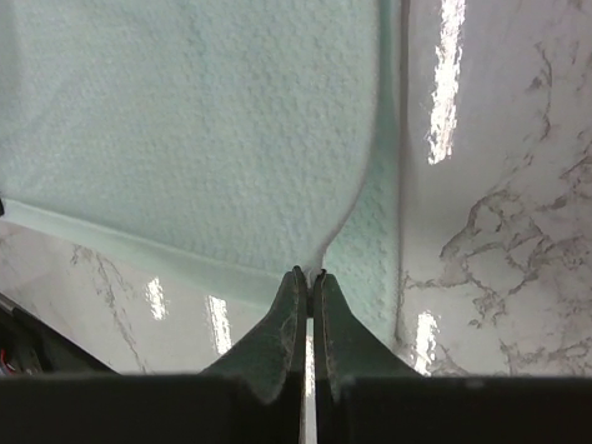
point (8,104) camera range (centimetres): 25.0
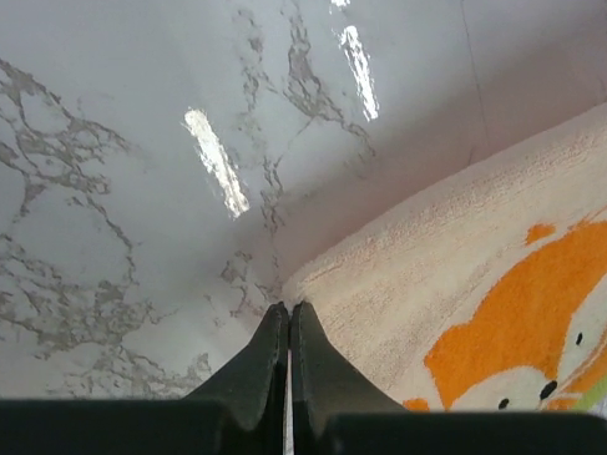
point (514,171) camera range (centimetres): 17.6
